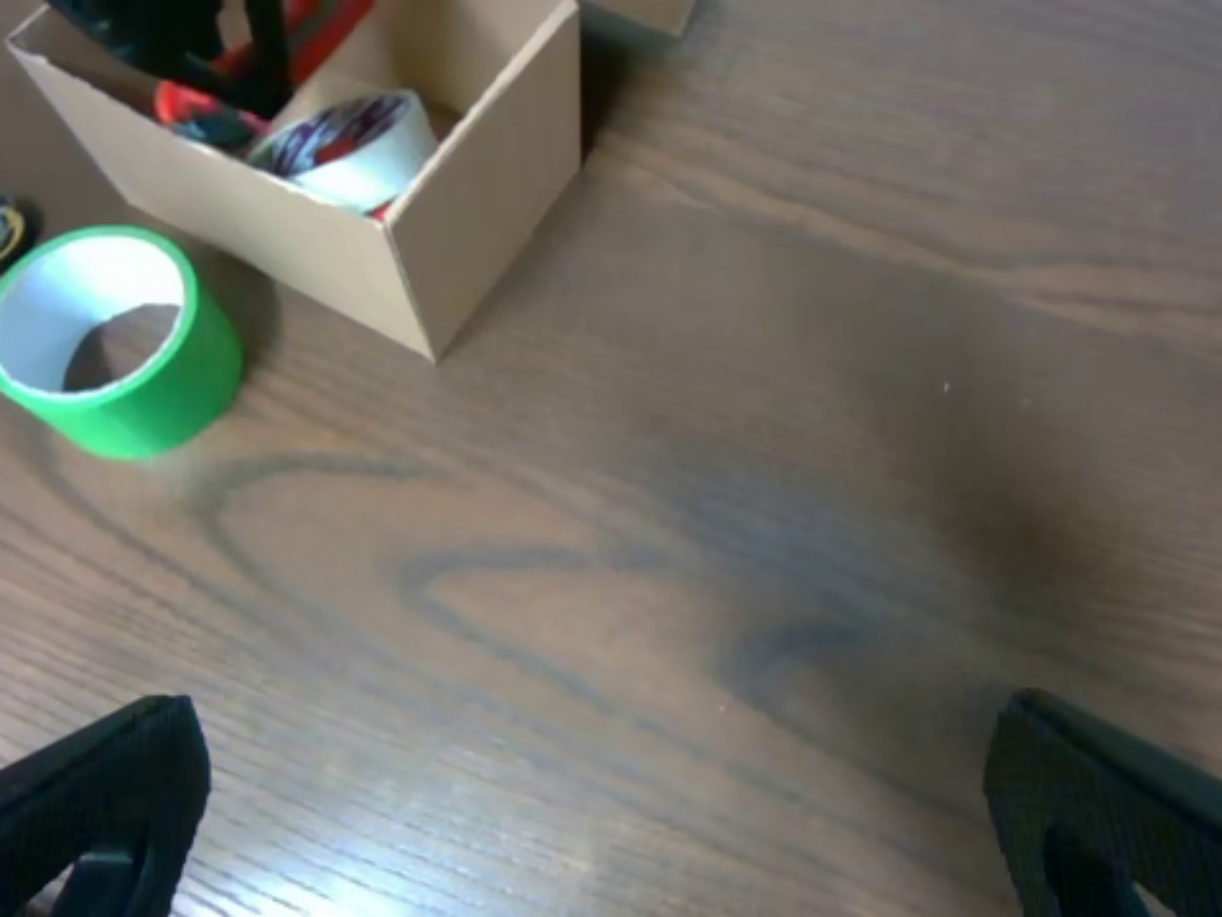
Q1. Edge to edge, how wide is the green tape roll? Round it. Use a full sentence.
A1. The width of the green tape roll is 0.08 m.

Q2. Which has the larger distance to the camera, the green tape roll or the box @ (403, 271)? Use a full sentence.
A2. Between the green tape roll and the box @ (403, 271), the greater distance from the camera belongs to the green tape roll.

